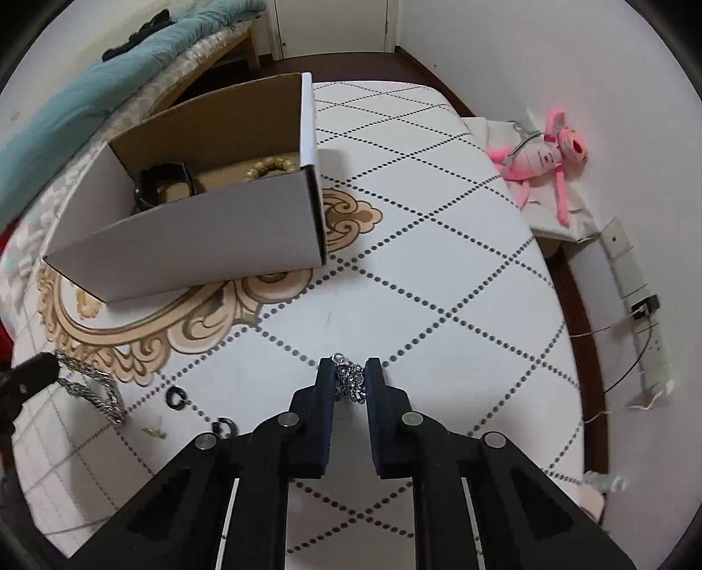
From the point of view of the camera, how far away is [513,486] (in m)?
0.043

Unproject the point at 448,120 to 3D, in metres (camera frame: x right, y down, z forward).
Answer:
(0.101, -0.181, 0.218)

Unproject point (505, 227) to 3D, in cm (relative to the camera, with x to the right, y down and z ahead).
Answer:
(10.9, -4.9, 16.2)

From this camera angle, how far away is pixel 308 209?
0.346 ft

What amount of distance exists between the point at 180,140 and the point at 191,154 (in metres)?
0.018

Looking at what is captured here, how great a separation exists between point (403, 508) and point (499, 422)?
0.213 feet

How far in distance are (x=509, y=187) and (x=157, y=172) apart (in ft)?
2.256

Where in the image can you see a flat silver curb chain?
(94, 386)

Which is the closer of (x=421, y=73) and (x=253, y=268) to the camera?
(x=253, y=268)

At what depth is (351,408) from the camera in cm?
12.1

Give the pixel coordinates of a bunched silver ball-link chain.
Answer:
(351, 380)

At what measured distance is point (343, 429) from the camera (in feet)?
0.383

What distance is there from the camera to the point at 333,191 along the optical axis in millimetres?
175

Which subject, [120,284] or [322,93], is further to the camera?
[322,93]

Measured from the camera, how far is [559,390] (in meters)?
0.117

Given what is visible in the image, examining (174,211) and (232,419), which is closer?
(174,211)

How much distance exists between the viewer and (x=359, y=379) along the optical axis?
0.410 ft

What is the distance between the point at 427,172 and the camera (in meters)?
0.183

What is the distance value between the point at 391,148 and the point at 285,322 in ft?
0.530
